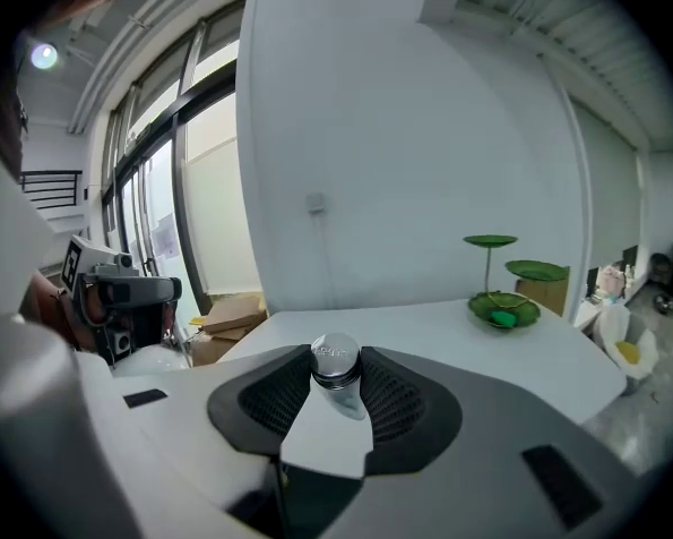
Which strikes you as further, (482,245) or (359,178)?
(359,178)

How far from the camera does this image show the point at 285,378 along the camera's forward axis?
7.4 centimetres

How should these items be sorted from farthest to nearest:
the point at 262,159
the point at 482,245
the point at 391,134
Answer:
1. the point at 262,159
2. the point at 391,134
3. the point at 482,245

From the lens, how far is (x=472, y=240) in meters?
0.45

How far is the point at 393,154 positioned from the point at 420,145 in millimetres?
141

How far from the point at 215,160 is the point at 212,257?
0.84m

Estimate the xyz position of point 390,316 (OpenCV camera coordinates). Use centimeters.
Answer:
(21.5, 18.7, 64.7)

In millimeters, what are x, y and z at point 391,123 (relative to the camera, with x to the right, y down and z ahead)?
(257, -671, 621)

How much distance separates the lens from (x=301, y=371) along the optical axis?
8.9 cm

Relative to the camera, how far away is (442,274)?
77.1cm

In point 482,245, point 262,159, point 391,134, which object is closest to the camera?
point 482,245

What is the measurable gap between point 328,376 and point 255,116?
1.14m

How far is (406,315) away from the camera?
63.1 cm

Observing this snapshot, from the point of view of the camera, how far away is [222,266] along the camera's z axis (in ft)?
4.33

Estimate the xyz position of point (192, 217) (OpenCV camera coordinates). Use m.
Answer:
(-1.317, -0.466, 1.253)

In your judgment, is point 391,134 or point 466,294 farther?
point 466,294

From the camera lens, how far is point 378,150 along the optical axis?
2.186ft

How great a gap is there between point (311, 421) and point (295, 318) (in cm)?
51.0

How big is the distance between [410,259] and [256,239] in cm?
77.7

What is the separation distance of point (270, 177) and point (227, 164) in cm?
72.0

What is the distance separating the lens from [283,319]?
77.5cm

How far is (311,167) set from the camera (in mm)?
724

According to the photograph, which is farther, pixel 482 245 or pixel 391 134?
pixel 391 134
